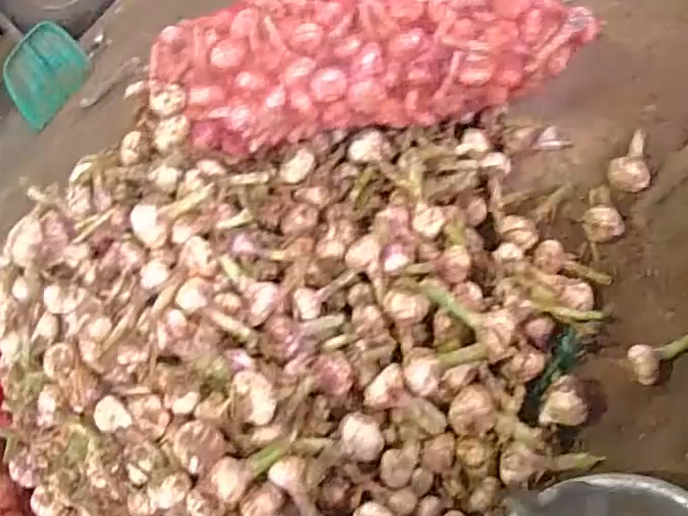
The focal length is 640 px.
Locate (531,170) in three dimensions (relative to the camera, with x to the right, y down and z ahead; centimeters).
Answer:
(30.0, -14.7, 100.4)

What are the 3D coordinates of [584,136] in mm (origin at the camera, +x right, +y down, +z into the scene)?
(389, -210, 994)

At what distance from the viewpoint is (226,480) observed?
69.4 centimetres

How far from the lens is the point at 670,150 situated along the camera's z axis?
91.8 cm

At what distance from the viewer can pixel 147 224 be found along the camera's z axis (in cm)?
86.0

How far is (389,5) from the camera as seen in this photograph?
3.084ft

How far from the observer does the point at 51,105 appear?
9.422ft

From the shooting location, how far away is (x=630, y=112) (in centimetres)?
98.8

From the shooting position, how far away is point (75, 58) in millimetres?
2786

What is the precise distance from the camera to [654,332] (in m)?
0.772

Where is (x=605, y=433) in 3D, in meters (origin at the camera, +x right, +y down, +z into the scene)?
(0.330, 0.226, 0.740)

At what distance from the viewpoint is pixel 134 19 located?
295.0cm
